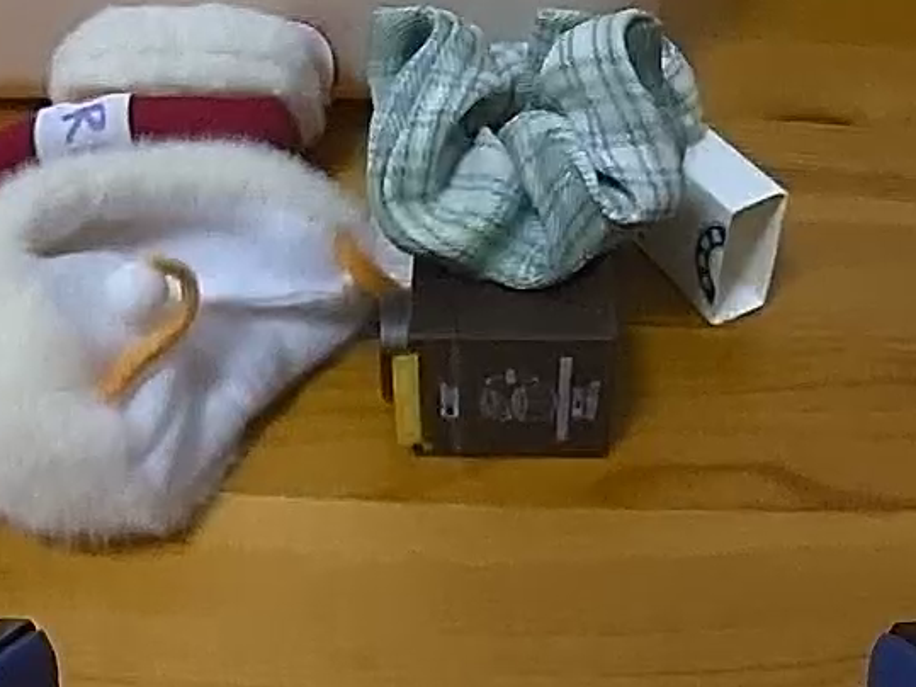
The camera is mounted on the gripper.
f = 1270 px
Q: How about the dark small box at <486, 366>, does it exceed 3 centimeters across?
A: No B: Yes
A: B
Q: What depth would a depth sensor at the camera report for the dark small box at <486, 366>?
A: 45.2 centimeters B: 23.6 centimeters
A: B
